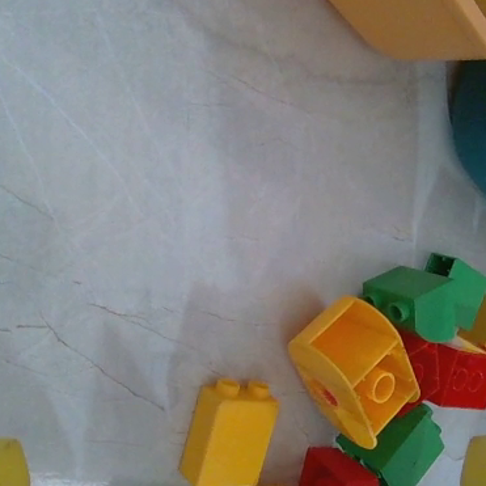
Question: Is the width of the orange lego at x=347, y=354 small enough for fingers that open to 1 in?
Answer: No

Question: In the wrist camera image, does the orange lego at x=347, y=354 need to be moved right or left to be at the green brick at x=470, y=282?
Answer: Right

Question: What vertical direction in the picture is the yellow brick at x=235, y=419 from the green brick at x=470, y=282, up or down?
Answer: Down

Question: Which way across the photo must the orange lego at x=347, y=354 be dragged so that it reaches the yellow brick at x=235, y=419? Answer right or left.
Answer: Left

